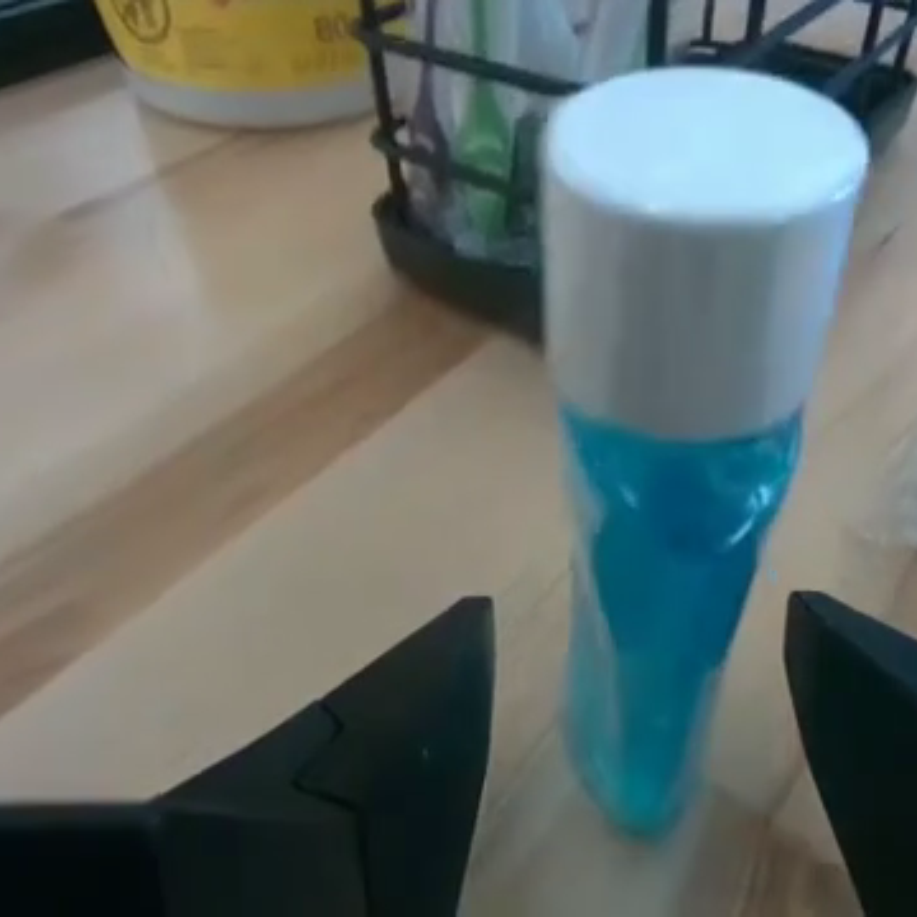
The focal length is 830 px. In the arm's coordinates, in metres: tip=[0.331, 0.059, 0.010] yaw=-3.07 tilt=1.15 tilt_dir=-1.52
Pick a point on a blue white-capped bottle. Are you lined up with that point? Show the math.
Blue white-capped bottle: at (686, 459)
Where the gripper would land if lowered vertically: (649, 610)
Error right in the image ≈ -0.003 m
Error up in the image ≈ -0.020 m (as if seen from straight overhead; perspective puts the point's pixel above the landing spot)
Image right, in the arm's axes = (cos(yaw), sin(yaw)) = (cos(-3.07), sin(-3.07)) = (-0.997, -0.072)
Image up, in the arm's axes = (-sin(yaw), cos(yaw)) = (0.072, -0.997)
Move = error right × image right + error up × image up = -0.003 × (-0.997, -0.072) + (-0.020) × (0.072, -0.997) = (0.002, 0.020) m
Goal = tip + move = (0.331, 0.059) + (0.002, 0.020) = (0.333, 0.079) m
Distance to move = √(0.002² + 0.020²) = 0.02010 m
Lined up (within 0.02 m)? 0.02010 ≥ 0.02, so no
